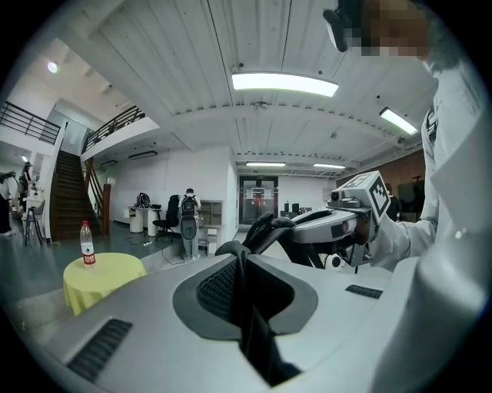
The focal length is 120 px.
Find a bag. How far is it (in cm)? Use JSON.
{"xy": [188, 206], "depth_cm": 217.0}
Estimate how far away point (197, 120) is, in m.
1.818
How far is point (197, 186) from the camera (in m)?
2.905
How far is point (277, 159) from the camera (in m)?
3.676
